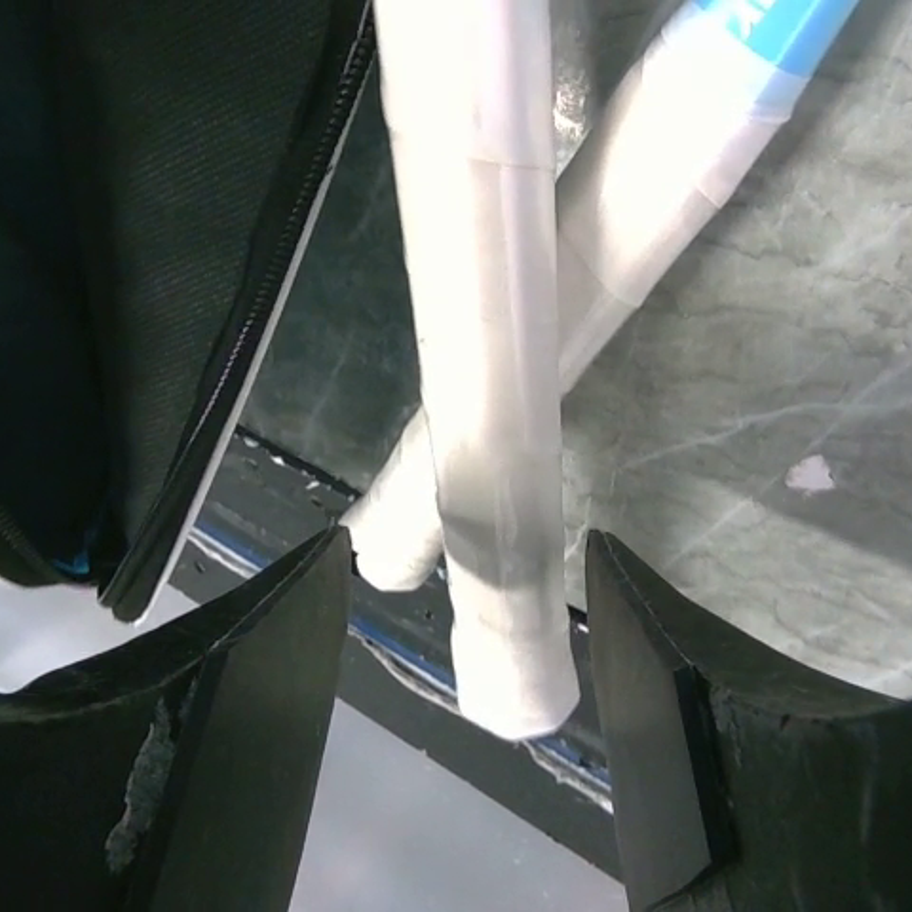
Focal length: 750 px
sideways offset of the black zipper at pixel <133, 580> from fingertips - left: 8.1 cm
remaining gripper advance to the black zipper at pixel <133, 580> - 0.8 cm
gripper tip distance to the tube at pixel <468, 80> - 8.4 cm
